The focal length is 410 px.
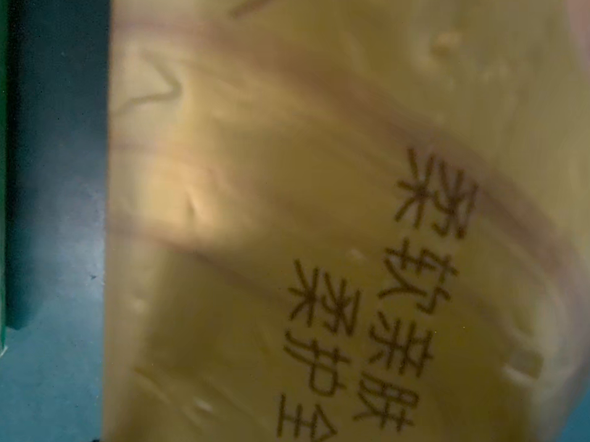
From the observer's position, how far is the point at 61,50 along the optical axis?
113mm

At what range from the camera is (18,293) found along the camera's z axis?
14.7 cm

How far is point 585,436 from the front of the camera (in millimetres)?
172

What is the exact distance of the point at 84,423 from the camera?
0.172 m

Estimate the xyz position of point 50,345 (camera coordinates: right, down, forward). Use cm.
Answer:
(-8.9, 4.2, 15.6)

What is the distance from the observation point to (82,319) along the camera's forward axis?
0.496 ft

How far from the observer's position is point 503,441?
0.068m

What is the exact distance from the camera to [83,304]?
14.9 centimetres

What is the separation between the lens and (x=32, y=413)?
17.0 cm

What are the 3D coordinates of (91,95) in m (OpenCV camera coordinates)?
(-0.058, -0.034, 0.119)

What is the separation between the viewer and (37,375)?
0.529 feet
